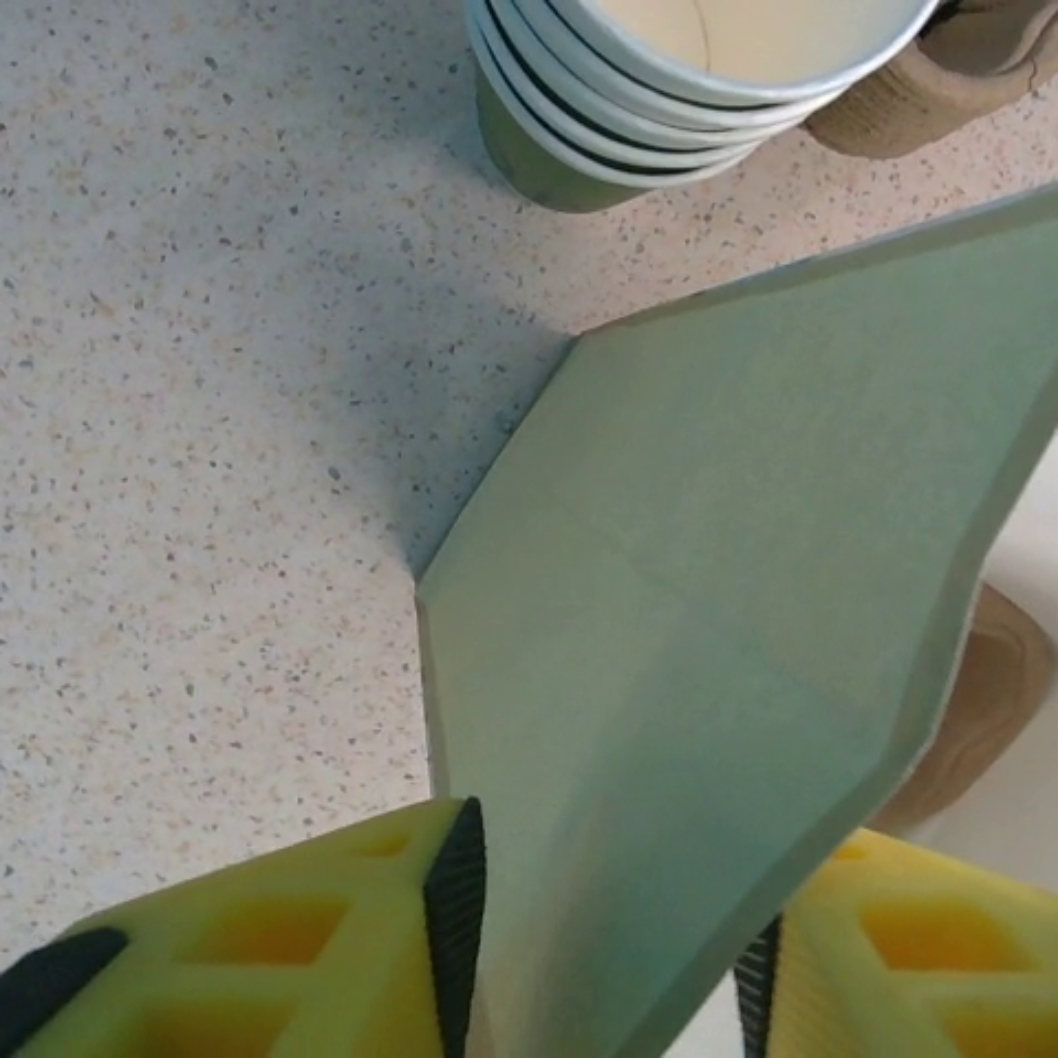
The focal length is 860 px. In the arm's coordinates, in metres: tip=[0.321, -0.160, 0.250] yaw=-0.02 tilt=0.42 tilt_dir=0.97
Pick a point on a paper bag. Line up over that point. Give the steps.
Paper bag: at (697, 594)
Going straight down, the gripper lands at: (604, 843)
Error right in the image ≈ 0.017 m
Error up in the image ≈ 0.023 m
Image right, in the arm's axes = (cos(yaw), sin(yaw)) = (cos(-0.02), sin(-0.02)) = (1.000, -0.020)
Image up, in the arm's axes = (-sin(yaw), cos(yaw)) = (0.020, 1.000)
Move = error right * image right + error up * image up = 0.017 * (1.000, -0.020) + 0.023 * (0.020, 1.000) = (0.017, 0.023) m
New position = tip + move = (0.321, -0.160) + (0.017, 0.023) = (0.338, -0.137) m
Distance to move = sqrt(0.017^2 + 0.023^2) = 0.029 m
Lined up before moving (within 0.02 m)? 0.029 >= 0.02, so no
